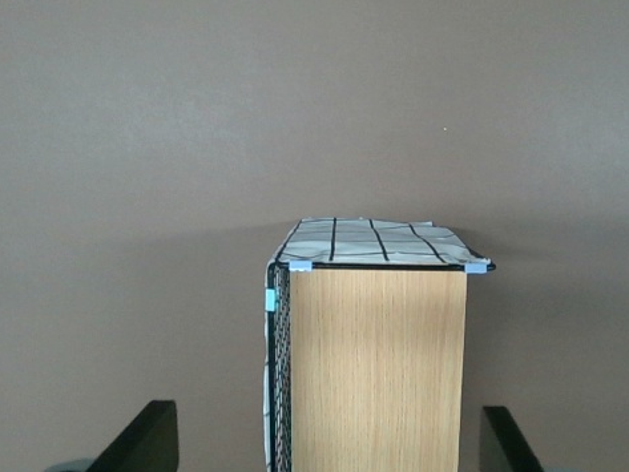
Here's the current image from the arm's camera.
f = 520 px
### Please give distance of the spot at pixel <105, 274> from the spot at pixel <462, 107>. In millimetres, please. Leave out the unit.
414

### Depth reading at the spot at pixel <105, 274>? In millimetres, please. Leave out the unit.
568

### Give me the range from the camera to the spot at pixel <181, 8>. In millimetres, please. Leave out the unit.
532

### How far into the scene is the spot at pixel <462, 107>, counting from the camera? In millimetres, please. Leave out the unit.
523

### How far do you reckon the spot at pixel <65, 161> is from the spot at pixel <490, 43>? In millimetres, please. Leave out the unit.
454

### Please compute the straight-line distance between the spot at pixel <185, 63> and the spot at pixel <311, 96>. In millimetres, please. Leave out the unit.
132

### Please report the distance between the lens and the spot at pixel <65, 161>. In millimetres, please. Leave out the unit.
558

